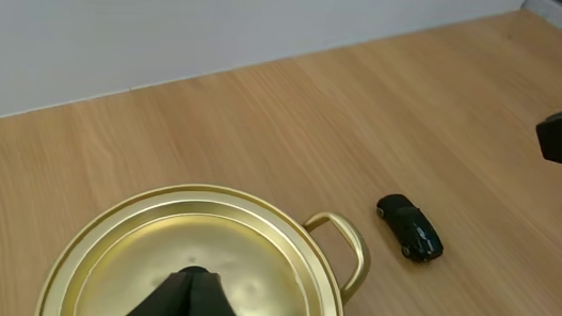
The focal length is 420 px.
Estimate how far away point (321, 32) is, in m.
0.505
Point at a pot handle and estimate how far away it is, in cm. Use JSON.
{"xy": [351, 234], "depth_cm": 24.7}
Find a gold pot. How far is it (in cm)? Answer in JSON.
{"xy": [285, 296], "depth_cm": 24.5}
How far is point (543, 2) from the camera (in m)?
0.607
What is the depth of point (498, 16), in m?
0.617
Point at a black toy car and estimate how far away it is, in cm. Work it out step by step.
Pixel: (415, 232)
Endpoints: (390, 196), (430, 260)
Span in the image = sqrt((430 - 390)^2 + (260 - 196)^2) = 75 px
True span ≈ 6.4 cm
Distance = focal length * true span / span in the image = 420 * 6.4 / 75 = 35.8 cm
